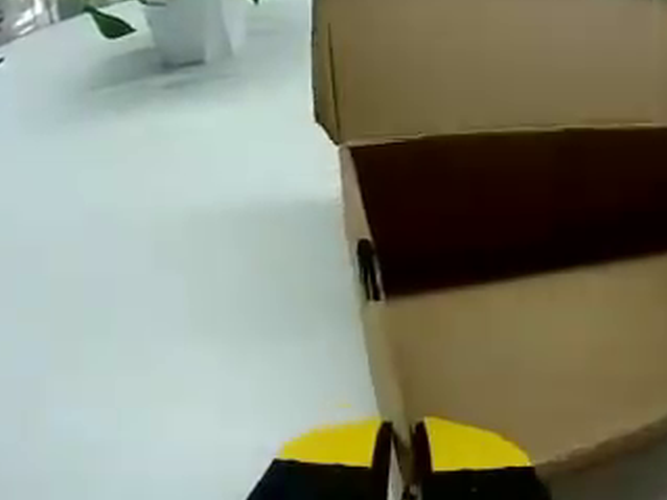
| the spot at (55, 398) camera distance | 22 centimetres |
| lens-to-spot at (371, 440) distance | 10 centimetres |
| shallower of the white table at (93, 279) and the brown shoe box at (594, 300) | the brown shoe box |
